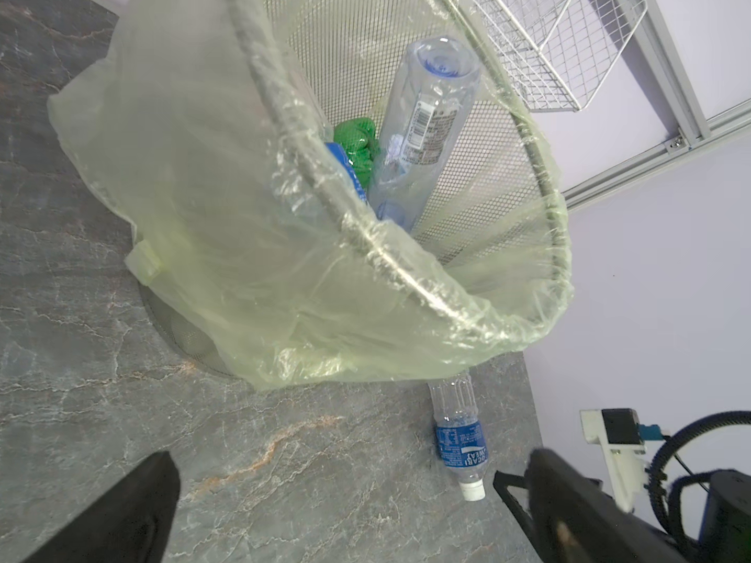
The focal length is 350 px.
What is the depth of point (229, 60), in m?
0.11
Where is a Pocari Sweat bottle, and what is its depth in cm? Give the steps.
Position in the image: (455, 409)
Edge pixels: (438, 443), (482, 433)
Span in pixels = √((482 - 438)² + (443 - 433)²) = 45 px
True span ≈ 6.0 cm
Distance = focal length · true span / span in pixels = 350 · 6.0 / 45 = 46.7 cm
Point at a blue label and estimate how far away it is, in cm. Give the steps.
Position in the image: (462, 441)
Edge pixels: (440, 448), (484, 442)
Span in pixels = √((484 - 440)² + (448 - 442)²) = 44 px
True span ≈ 5.9 cm
Distance = focal length · true span / span in pixels = 350 · 5.9 / 44 = 46.9 cm
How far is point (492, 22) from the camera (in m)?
0.31
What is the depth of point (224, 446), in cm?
33.3
